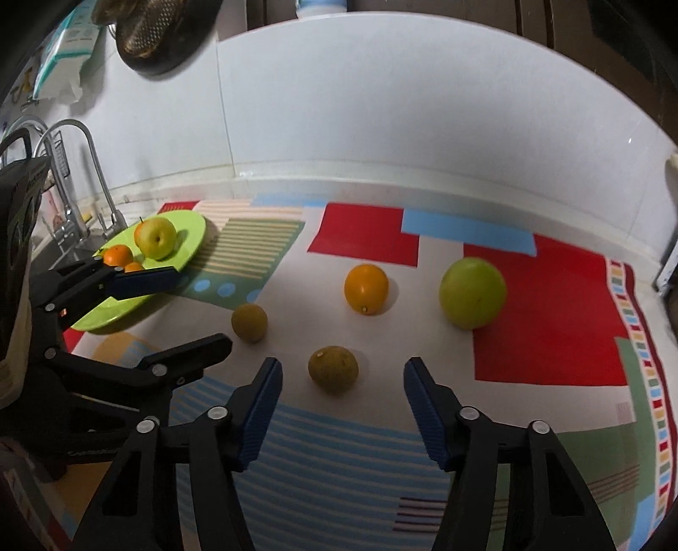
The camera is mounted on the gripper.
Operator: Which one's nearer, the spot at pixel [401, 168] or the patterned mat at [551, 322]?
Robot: the patterned mat at [551, 322]
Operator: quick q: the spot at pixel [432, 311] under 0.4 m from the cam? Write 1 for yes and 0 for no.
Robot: 1
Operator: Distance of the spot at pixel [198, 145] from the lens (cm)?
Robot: 29.5 cm
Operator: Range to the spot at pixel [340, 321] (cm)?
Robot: 18.7 cm
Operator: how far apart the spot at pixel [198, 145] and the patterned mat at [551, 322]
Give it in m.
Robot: 0.475 m
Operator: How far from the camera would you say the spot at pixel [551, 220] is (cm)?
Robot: 23.0 cm
